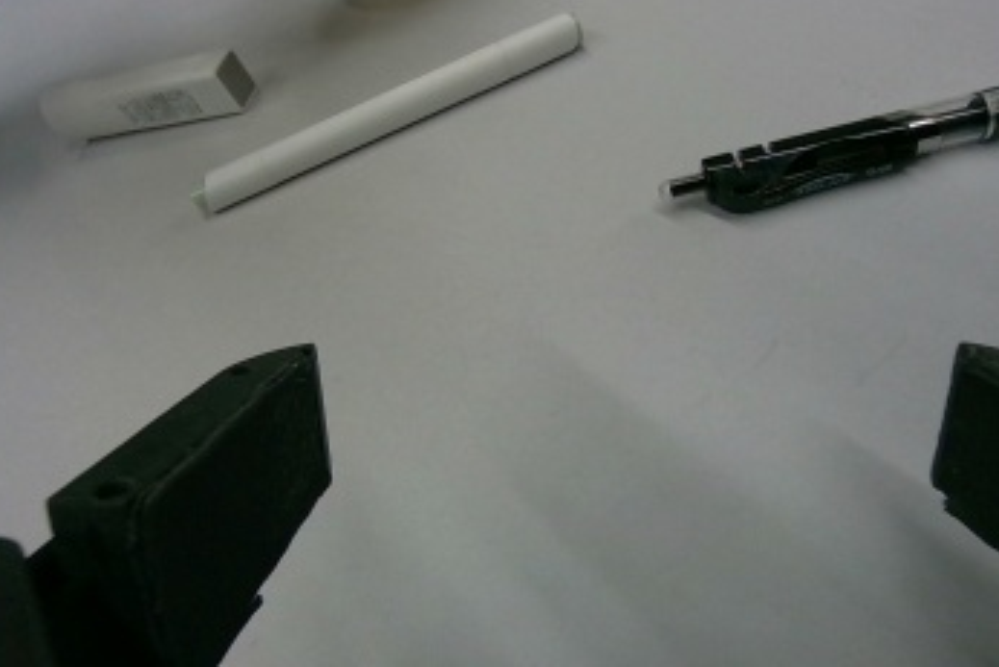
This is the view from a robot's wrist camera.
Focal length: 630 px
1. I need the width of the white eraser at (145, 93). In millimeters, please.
25 mm
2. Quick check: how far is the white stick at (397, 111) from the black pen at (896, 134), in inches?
6.0 in
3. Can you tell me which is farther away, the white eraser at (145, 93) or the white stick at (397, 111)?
the white eraser
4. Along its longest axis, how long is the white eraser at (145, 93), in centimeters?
9.2 cm
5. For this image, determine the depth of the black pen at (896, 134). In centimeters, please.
14.9 cm
